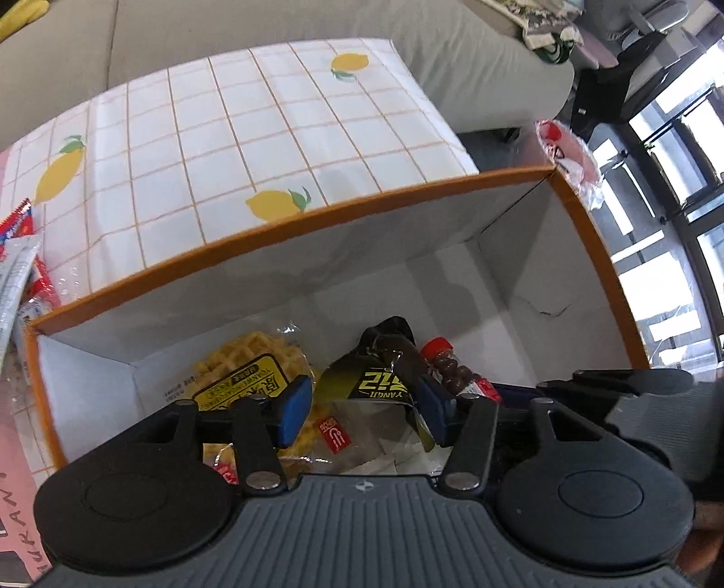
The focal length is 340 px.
Give me the direct distance from the point at 105,356 to the point at 386,52.
a. 31.3 cm
b. 45.5 cm
b
am i right that the point at 386,52 is further from camera than the point at 499,79
a. Yes
b. No
b
Give me the range from the camera to the point at 614,122.
a. 80.6 cm
b. 160.2 cm
c. 20.4 cm
d. 40.5 cm
a
depth of the point at 597,297
a. 6.6 cm
b. 3.9 cm
c. 11.2 cm
d. 19.0 cm
d
If you measured straight from the point at 614,122 to the point at 597,297 with a ruler, what would you get?
a. 112.9 cm
b. 60.3 cm
a
Given 8 cm, is the point at 296,525 nearer the camera than that?
a. Yes
b. No
a
